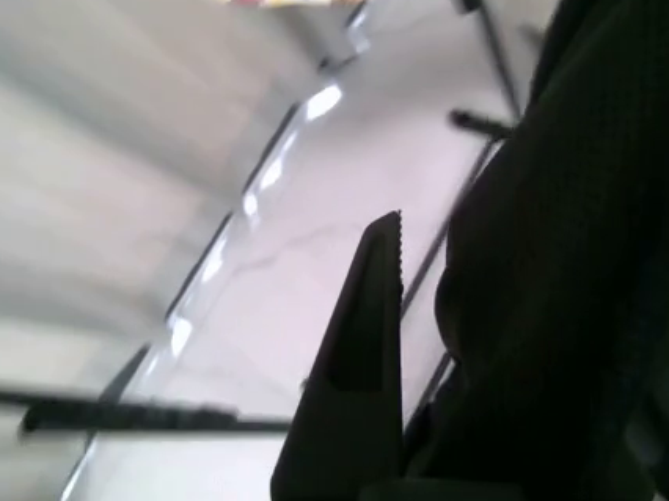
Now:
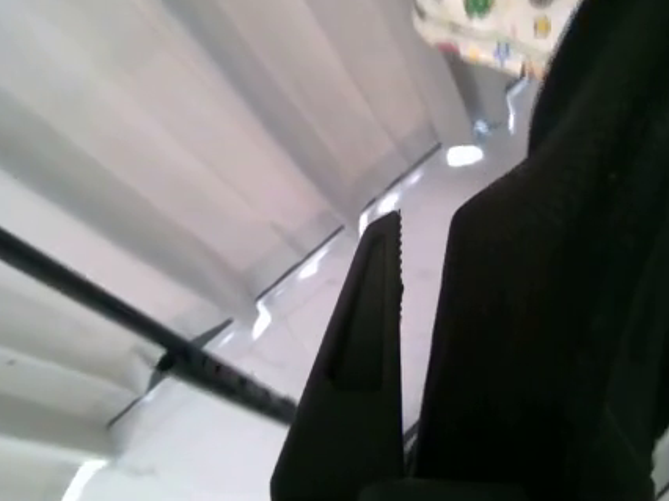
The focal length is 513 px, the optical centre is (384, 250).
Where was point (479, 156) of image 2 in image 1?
[339, 96]
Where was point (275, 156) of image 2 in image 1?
[124, 163]
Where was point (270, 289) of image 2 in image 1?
[178, 301]
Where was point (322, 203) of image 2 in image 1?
[198, 195]
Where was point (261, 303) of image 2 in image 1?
[173, 319]
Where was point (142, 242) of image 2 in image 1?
[8, 302]
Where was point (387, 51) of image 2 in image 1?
[203, 15]
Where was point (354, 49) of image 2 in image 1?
[165, 23]
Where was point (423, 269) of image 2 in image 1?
[322, 227]
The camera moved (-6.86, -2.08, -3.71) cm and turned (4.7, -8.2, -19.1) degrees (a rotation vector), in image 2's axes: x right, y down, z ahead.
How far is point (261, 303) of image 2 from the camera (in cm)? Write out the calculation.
Same point in image 1: (173, 319)
Lens distortion: small
Corrected for the turn = (173, 319) rotated by (-4.7, 8.2, 19.1) degrees = (235, 299)
Parallax in x = 235 - 261 = -26 px
Pixels from centre = 235 - 384 = -149 px
Depth = (focal length · move right - pixels from centre · move ahead) / parallax = (513 · (-6.86) - (-149) · (-3.71)) / (-26) = (-3519.18 - 552.79) / (-26) = -4071.97 / (-26) = 156.6 cm
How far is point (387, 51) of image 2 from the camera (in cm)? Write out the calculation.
Same point in image 1: (203, 15)
Lens distortion: small
Corrected for the turn = (203, 15) rotated by (-4.7, 8.2, 19.1) degrees = (359, 38)
Parallax in x = 359 - 387 = -28 px
Pixels from centre = 359 - 384 = -25 px
Depth = (focal length · move right - pixels from centre · move ahead) / parallax = (513 · (-6.86) - (-25) · (-3.71)) / (-28) = (-3519.18 - 92.75) / (-28) = -3611.93 / (-28) = 129.0 cm
